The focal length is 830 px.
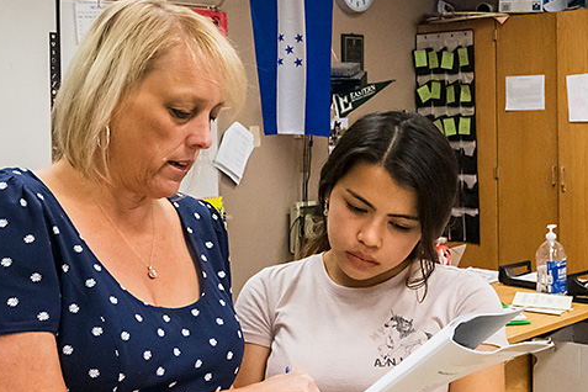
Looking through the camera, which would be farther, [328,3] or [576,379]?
[328,3]

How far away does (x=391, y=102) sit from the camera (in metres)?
6.00

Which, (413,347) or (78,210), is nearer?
(78,210)

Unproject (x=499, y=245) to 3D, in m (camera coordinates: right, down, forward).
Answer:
(1.44, 0.35, 5.91)

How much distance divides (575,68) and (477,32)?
76cm

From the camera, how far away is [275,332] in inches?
63.7

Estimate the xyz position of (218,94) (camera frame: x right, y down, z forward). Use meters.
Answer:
(-0.11, -0.14, 1.16)

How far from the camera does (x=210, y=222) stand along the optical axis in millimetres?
1344

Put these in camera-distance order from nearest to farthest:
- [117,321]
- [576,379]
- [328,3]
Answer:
[117,321] → [576,379] → [328,3]

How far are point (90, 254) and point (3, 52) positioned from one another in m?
3.11

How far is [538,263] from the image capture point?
3614mm

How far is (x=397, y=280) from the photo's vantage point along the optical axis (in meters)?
1.59

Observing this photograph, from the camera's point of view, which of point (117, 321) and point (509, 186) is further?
point (509, 186)

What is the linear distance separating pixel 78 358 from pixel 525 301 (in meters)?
2.74

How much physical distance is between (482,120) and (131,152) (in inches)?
201

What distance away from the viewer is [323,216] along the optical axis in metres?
1.75

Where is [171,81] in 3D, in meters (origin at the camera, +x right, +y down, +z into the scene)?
(-0.16, -0.15, 1.09)

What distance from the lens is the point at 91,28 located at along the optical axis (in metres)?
1.11

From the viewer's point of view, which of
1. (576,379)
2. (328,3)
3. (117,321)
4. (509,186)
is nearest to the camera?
(117,321)

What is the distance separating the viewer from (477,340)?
992mm

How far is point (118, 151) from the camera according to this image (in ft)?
3.59

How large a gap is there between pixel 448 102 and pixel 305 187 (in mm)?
1410

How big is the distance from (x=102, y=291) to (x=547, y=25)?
4.99m
